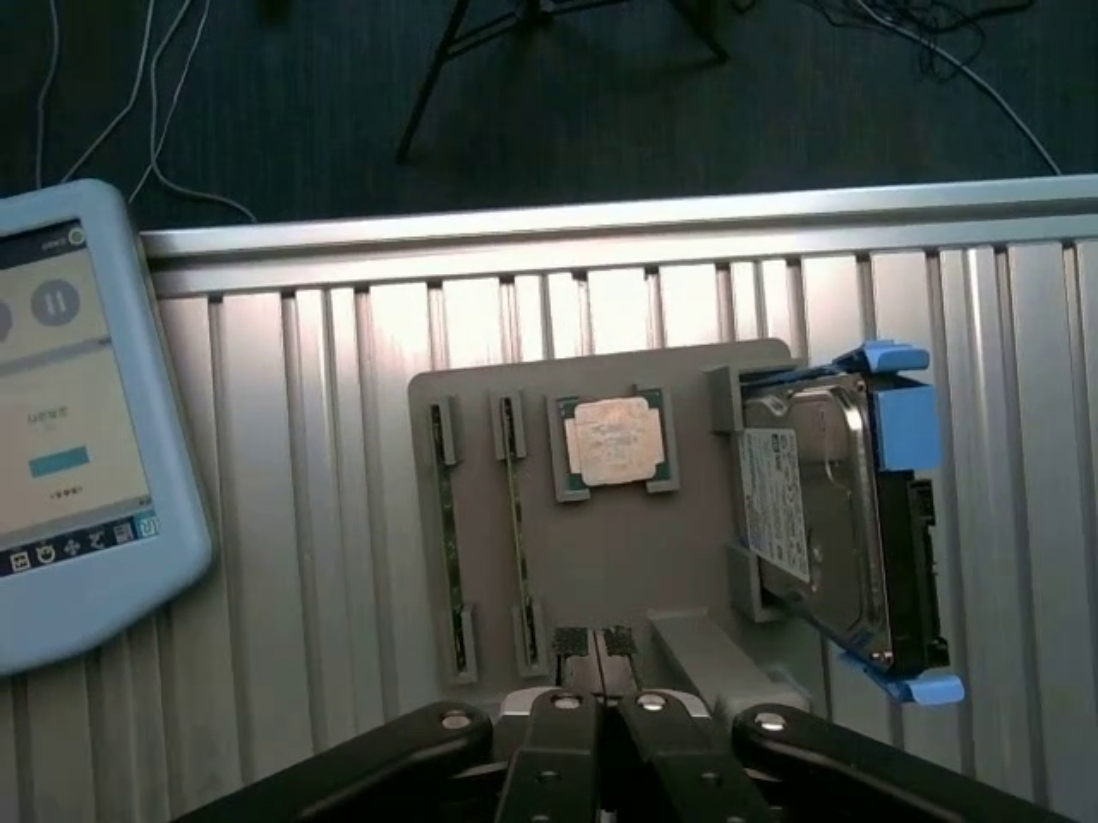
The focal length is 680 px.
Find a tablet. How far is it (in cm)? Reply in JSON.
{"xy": [69, 412], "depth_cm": 33.4}
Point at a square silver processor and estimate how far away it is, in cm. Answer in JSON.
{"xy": [613, 441], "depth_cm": 35.0}
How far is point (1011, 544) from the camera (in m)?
0.377
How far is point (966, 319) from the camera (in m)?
0.379
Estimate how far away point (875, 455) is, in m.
0.217
